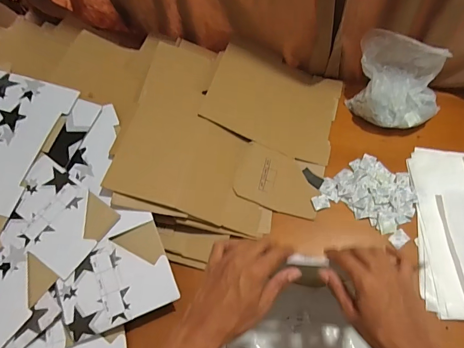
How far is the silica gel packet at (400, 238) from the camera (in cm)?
71.9
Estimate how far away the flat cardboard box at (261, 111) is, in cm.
83.5
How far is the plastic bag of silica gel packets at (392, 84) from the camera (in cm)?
80.6
